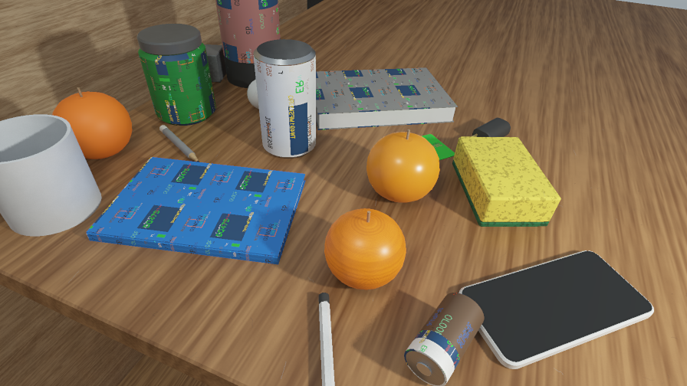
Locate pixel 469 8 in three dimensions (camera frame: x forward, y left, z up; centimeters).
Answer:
(100.8, -31.2, 45.6)

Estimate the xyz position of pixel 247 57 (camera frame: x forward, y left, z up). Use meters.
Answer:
(0.596, 0.141, 0.199)

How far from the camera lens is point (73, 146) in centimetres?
37.1

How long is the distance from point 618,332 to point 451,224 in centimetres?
16.2

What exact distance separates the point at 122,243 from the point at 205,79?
24.1cm

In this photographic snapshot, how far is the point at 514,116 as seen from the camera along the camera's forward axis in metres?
0.594

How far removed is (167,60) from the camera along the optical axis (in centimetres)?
47.5

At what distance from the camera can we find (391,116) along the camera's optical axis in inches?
21.68

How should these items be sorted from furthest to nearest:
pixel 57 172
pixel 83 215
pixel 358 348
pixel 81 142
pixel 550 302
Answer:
pixel 81 142, pixel 83 215, pixel 57 172, pixel 550 302, pixel 358 348

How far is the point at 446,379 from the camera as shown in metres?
0.269

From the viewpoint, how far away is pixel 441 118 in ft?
1.859

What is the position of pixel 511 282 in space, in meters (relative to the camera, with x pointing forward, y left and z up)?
(0.349, -0.143, -0.077)

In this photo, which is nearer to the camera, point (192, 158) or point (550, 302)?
point (550, 302)

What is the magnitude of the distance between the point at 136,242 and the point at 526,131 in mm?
497

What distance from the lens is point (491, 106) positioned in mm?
613

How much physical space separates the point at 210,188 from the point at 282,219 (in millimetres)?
90

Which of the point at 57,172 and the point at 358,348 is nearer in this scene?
the point at 358,348

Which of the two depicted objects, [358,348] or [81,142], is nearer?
[358,348]

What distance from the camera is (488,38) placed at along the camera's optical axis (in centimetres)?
84.6

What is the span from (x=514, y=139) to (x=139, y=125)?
0.468 m

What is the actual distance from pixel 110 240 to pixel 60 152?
3.44 inches

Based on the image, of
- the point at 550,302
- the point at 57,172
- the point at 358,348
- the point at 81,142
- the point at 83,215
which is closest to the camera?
the point at 358,348

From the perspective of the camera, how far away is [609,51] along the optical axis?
816mm
